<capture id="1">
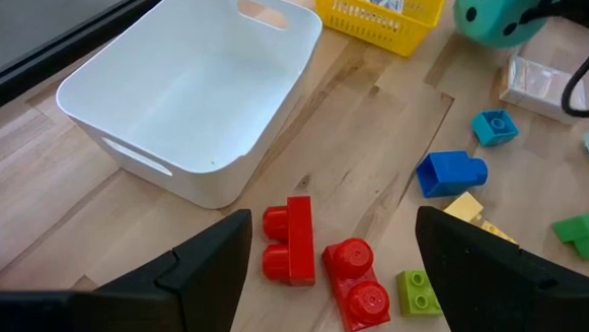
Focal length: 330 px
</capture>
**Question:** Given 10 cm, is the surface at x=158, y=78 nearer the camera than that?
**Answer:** No

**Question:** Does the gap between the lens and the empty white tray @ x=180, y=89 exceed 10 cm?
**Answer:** Yes

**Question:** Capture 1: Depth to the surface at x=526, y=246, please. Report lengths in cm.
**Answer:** 29.1 cm

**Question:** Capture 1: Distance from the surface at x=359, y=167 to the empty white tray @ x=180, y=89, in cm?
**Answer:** 19.9 cm

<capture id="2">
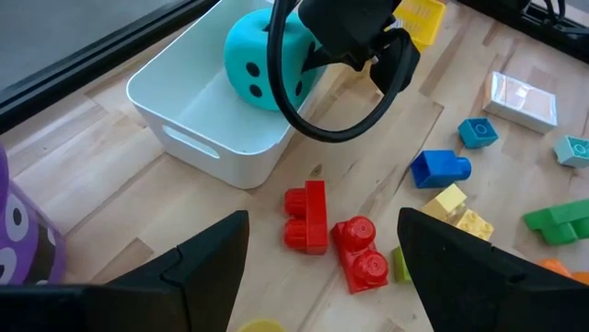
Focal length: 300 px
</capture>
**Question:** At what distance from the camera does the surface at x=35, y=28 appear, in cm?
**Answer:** 166.3 cm

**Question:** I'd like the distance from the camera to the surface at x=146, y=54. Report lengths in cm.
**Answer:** 38.5 cm

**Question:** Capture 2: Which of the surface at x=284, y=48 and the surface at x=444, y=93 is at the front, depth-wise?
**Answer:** The surface at x=284, y=48

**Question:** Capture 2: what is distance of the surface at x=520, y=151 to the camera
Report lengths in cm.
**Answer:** 38.5 cm

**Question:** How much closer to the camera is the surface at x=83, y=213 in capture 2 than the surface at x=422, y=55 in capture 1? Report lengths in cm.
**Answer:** 13.7 cm

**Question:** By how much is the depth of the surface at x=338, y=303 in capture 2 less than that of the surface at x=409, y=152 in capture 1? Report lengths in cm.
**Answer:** 6.8 cm

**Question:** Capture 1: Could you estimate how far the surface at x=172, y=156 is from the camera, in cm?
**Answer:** 30.3 cm

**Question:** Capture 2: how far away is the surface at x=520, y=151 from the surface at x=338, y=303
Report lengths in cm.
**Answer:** 31.5 cm

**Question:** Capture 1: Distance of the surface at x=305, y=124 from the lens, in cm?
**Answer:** 34.0 cm

